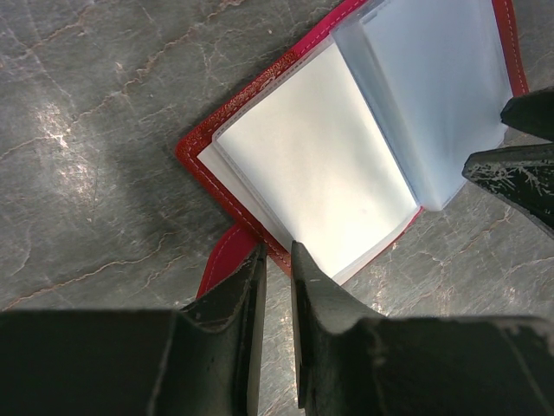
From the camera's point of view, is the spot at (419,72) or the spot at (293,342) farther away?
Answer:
The spot at (293,342).
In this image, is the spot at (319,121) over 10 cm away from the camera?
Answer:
Yes.
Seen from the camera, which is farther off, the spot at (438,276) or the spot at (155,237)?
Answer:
The spot at (438,276).
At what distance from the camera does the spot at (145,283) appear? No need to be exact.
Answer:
About 14 cm.
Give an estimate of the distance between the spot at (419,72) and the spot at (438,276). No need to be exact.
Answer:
About 12 cm.
